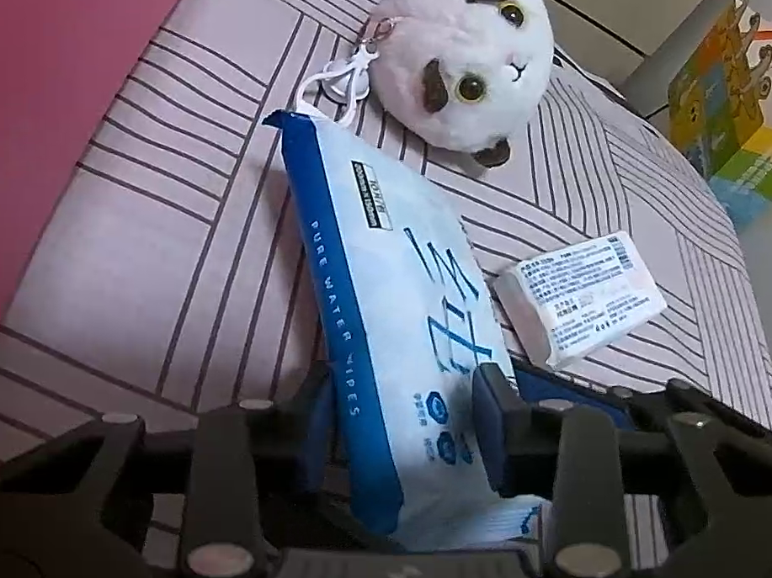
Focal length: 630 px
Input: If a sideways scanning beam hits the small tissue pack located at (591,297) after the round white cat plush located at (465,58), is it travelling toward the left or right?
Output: Right.
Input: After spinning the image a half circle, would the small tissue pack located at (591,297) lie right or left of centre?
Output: Left.
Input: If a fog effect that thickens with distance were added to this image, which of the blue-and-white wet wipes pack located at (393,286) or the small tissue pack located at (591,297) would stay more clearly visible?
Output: The blue-and-white wet wipes pack.
